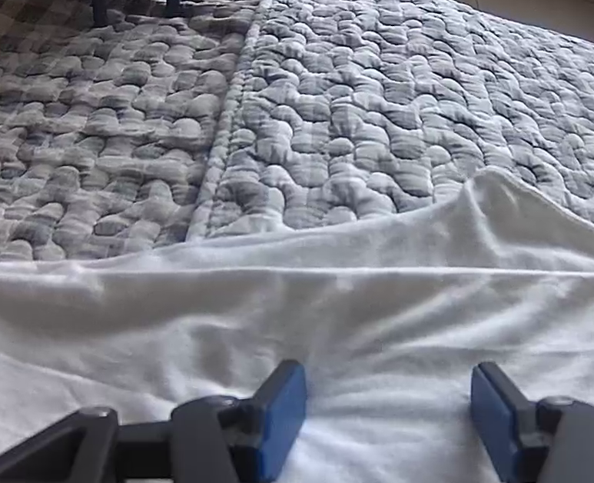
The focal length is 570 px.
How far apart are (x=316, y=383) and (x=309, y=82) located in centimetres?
18.5

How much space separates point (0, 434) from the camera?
0.490ft

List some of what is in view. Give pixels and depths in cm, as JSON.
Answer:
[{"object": "bed", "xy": [472, 98], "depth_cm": 30.8}, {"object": "white garment", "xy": [271, 336], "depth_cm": 17.5}]

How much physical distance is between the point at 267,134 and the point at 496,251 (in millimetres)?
119

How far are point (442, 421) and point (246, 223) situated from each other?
0.350ft

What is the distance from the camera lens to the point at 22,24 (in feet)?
1.131

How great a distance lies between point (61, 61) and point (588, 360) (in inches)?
12.85

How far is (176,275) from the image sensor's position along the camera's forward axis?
0.597 ft

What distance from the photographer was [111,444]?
0.285 feet

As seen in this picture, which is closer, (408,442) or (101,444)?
(101,444)

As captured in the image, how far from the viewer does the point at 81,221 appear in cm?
23.3

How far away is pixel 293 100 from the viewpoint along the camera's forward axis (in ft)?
0.943

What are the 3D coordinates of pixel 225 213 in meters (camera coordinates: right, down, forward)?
(-0.029, -0.011, 0.227)

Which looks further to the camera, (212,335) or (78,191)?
(78,191)

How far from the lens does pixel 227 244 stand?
0.663 feet

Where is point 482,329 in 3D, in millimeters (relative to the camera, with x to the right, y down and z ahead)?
(60, 29, 178)

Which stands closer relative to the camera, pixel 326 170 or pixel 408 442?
pixel 408 442

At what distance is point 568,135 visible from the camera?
306 millimetres
